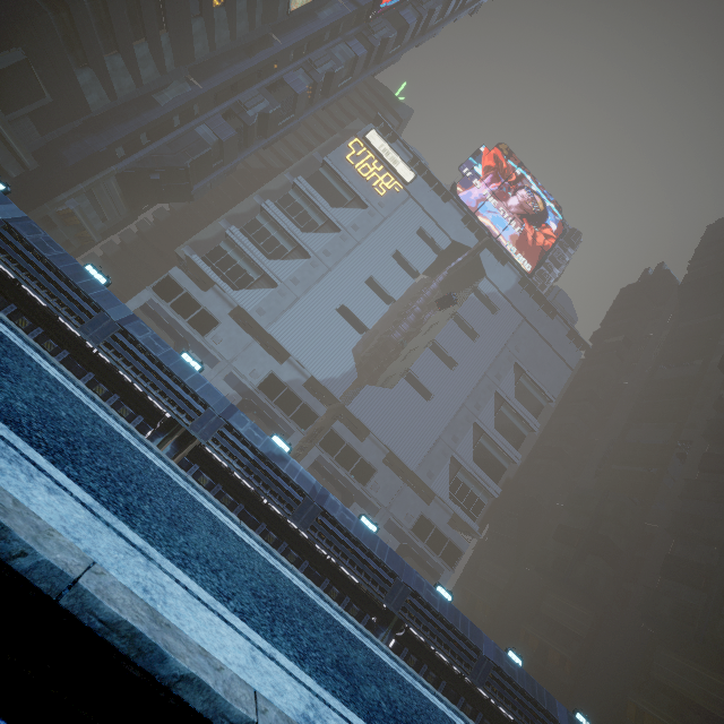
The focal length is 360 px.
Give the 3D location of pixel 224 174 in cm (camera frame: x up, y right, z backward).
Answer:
(2352, -1726, -4547)

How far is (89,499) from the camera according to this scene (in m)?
2.77

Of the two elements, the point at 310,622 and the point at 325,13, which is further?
the point at 325,13

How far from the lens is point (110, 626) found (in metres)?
1.86

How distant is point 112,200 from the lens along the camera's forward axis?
1531 inches

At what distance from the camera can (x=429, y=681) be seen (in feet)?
58.7

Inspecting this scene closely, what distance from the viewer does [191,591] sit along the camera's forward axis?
278cm

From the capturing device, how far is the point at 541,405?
2195 inches

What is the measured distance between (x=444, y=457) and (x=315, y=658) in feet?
154

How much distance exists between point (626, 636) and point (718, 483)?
16937 millimetres

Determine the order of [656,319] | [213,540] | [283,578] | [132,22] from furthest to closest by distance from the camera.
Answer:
[656,319]
[132,22]
[283,578]
[213,540]

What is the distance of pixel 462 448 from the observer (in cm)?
4912

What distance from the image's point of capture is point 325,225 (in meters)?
49.1

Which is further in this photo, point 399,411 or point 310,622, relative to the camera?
point 399,411

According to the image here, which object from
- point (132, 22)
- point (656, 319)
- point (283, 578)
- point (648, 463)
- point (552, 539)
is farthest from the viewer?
point (656, 319)

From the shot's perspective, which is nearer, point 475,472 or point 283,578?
point 283,578

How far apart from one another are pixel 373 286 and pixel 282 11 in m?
32.9

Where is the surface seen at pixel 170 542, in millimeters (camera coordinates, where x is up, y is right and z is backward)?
(-1627, -1729, -3264)

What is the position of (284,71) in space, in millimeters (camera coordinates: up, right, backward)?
(35795, -9559, -44656)

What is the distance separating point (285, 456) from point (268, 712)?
1562cm

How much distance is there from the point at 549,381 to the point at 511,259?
20158mm

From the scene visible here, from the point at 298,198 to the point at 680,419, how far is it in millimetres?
57288

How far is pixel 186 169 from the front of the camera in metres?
39.0
